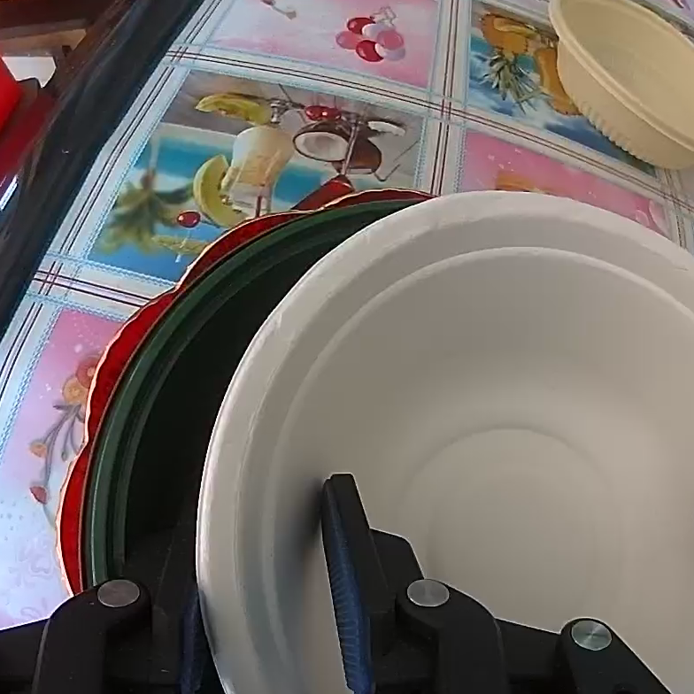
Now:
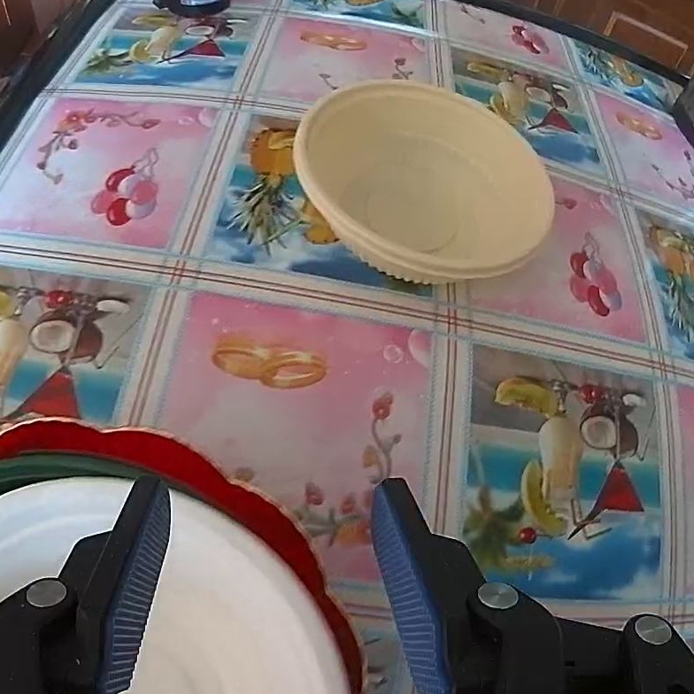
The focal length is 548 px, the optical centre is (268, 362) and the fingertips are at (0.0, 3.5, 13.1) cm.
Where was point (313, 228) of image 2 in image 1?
[554, 100]
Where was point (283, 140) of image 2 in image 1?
[507, 25]
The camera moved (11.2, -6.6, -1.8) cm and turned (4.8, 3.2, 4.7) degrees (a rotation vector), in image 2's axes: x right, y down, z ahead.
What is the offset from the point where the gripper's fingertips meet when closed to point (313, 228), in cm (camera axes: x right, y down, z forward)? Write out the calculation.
In image 1: (554, 100)
Lens distortion: too large to triangulate
Estimated depth ≈ 29.6 cm
Right of the camera ≈ 2.5 cm
Down from the camera ≈ -7.4 cm
From the fingertips = (right, down, depth) − fingertips = (2.5, -7.4, 29.6) − (0.0, 3.5, 13.1) = (2.5, -10.9, 16.5) cm
Between the fingers? no
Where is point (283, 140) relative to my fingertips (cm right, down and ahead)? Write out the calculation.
In image 1: (507, 25)
Lens distortion: too large to triangulate
Estimated depth ≈ 32.7 cm
Right of the camera ≈ 1.0 cm
Down from the camera ≈ -14.1 cm
From the fingertips = (right, down, depth) − fingertips = (1.0, -14.1, 32.7) − (0.0, 3.5, 13.1) = (1.0, -17.6, 19.6) cm
Between the fingers? no
